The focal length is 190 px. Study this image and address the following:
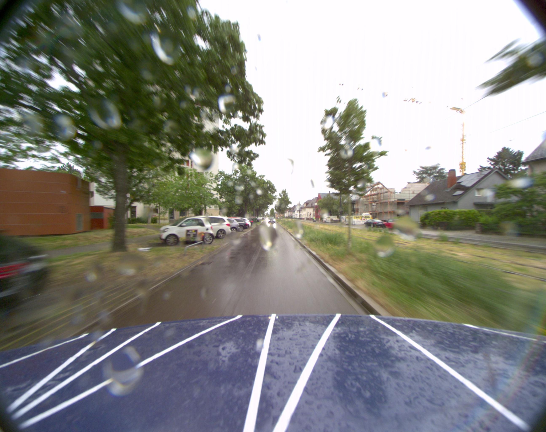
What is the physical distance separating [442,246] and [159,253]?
14978mm

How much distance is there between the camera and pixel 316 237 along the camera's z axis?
1087 cm

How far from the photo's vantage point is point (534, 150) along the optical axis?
1851 centimetres

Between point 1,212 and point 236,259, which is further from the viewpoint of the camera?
point 1,212

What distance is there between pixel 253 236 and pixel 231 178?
63.9 ft

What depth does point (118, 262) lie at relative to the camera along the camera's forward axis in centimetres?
590

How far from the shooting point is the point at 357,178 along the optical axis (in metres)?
6.77

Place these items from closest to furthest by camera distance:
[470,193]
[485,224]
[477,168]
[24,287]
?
[24,287] < [485,224] < [470,193] < [477,168]

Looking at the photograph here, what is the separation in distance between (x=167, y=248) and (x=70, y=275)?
491 cm

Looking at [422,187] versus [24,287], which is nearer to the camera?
[24,287]

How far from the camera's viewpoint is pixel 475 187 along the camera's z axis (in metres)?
25.0

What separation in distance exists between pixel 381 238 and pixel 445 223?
12.7 m

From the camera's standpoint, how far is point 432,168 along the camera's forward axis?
64.6m

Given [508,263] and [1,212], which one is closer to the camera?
[508,263]

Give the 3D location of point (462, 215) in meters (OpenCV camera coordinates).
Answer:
(22.10, -0.27, 22.50)

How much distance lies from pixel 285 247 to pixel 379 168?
20.2 feet

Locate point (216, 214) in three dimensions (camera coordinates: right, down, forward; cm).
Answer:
(-1372, -96, 4554)

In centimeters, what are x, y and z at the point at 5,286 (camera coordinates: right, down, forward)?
(-348, 89, 248)

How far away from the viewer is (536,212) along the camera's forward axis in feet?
50.6

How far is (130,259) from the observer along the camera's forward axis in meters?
6.20

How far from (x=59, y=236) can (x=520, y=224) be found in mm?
32178

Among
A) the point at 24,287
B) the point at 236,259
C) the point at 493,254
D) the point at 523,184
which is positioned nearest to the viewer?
the point at 24,287

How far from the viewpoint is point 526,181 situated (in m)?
15.7
